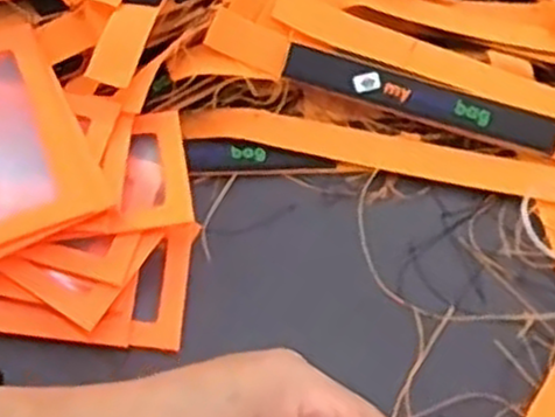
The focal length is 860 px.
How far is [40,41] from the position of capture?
0.391m

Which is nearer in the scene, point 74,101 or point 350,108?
point 74,101

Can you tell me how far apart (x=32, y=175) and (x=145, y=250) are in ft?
0.192

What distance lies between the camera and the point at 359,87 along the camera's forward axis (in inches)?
16.98

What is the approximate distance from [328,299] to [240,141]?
0.088 metres

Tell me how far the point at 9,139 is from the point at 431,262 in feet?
0.654

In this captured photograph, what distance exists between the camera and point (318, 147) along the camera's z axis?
430 mm

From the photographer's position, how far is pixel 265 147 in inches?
16.75

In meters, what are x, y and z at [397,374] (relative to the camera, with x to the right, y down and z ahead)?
(0.050, 0.070, 0.381)

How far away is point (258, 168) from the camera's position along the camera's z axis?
1.383 feet

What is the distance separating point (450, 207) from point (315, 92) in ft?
0.292

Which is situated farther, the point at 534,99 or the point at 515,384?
the point at 534,99

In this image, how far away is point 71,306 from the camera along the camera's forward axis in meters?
0.361

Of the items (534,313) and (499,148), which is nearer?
(534,313)

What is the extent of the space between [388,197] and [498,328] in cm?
7.7

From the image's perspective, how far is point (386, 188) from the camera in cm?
42.6

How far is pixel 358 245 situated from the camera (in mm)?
410

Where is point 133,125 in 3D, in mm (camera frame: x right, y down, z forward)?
(-66, -38, 390)

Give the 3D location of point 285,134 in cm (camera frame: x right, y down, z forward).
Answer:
(0.3, -3.7, 42.9)

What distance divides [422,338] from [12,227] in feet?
0.601

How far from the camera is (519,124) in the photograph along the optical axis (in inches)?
17.12
